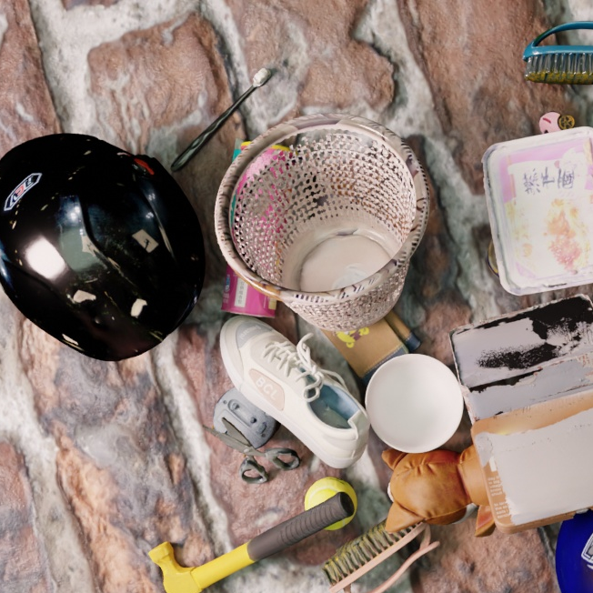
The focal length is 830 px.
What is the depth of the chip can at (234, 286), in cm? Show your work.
Edges: (250, 140), (237, 314)
True size parallel to the image plane ~ 21.8 cm
Size in pixels = sqrt((250 - 237)**2 + (314 - 140)**2) = 174 px
Depth = focal length * true size / size in pixels = 830 * 21.8 / 174 = 104.0 cm
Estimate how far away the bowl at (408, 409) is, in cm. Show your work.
Edges: (364, 402), (464, 402)
True size parallel to the image plane ~ 12.2 cm
Size in pixels = 464 - 364 = 100 px
Depth = focal length * true size / size in pixels = 830 * 12.2 / 100 = 101.3 cm
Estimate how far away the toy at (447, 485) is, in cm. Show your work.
Edges: (384, 522), (498, 522)
True size parallel to the image plane ~ 13.6 cm
Size in pixels = 498 - 384 = 114 px
Depth = focal length * true size / size in pixels = 830 * 13.6 / 114 = 99.0 cm
